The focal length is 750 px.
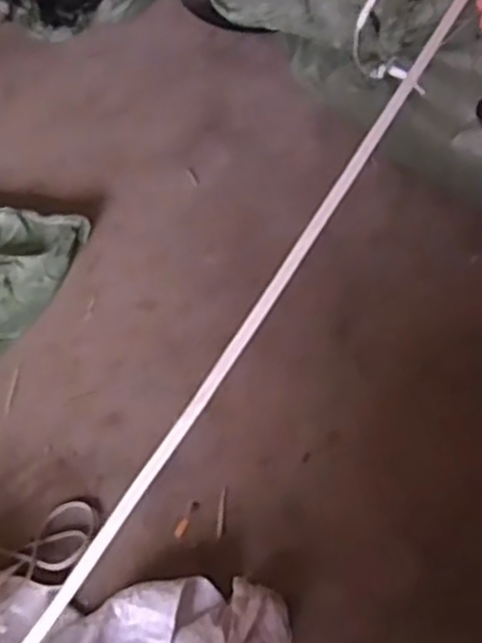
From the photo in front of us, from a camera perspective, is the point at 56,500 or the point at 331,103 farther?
the point at 331,103

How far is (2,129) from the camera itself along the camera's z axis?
4.771ft

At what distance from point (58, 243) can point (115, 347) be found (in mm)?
197

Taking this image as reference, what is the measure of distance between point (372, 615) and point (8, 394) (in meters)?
0.62

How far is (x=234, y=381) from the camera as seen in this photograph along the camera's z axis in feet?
3.55

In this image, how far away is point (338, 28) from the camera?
1142mm

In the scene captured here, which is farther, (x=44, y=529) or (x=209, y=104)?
(x=209, y=104)

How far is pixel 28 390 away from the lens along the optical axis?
115.7cm

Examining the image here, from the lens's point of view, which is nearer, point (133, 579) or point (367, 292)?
point (133, 579)

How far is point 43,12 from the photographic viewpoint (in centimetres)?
157.9

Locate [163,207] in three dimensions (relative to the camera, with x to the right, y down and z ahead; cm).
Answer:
(-13.7, -20.2, 132.9)

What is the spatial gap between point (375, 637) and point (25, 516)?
0.50 m

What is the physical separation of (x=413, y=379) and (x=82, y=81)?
0.90 m

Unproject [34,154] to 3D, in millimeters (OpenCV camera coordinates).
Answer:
(-386, -313, 1413)

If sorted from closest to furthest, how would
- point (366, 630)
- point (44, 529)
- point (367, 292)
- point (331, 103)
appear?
point (366, 630), point (44, 529), point (367, 292), point (331, 103)

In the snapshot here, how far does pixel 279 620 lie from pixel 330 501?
174mm

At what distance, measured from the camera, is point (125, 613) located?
0.92 metres

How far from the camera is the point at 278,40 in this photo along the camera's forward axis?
145.0cm

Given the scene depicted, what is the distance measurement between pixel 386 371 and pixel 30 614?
0.59 metres

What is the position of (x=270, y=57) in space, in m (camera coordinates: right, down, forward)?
(0.058, -0.507, 1.434)

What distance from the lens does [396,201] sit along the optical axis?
1.25 m

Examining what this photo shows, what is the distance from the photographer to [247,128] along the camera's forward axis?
4.596 ft

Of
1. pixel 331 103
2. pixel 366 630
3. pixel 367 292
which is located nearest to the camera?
pixel 366 630
